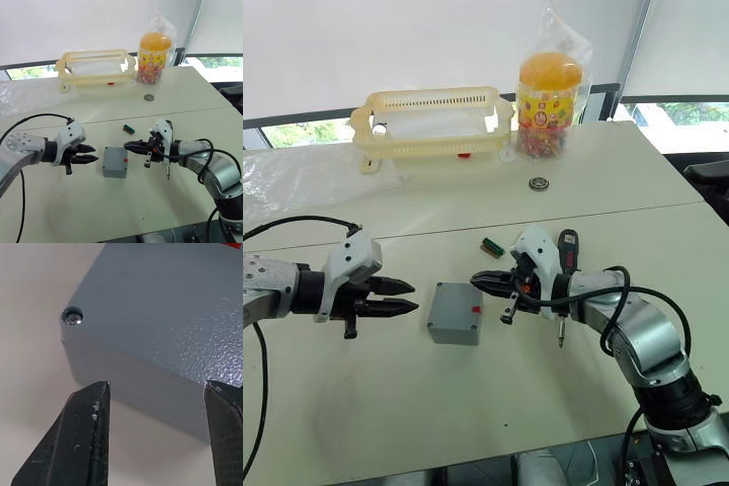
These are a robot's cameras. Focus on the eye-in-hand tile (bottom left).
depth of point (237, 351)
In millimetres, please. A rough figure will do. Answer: About 136 millimeters from the camera.
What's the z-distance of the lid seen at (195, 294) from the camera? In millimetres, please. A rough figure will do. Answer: Approximately 145 millimeters.
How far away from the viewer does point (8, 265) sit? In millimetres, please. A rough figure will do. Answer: Point (8, 265) sits about 215 millimeters away.
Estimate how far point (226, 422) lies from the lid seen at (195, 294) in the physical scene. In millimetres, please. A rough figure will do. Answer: Just about 75 millimeters.
